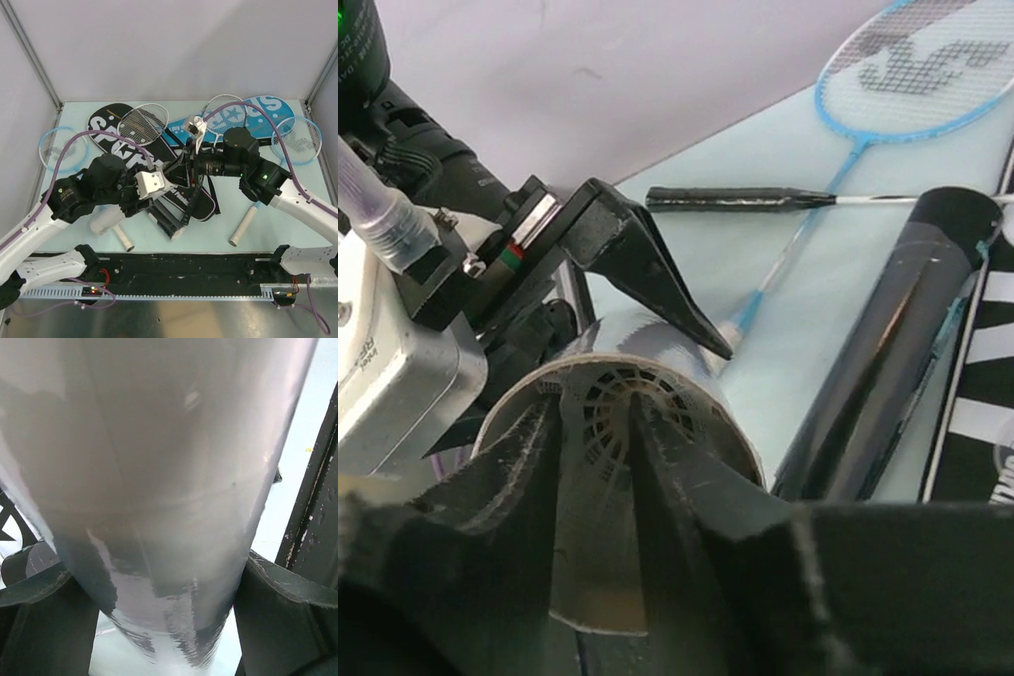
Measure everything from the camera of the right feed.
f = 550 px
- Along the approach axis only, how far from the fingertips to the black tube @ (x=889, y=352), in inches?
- 7 inches more.
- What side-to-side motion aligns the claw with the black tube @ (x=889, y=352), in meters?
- Should be 0.22 meters to the right.
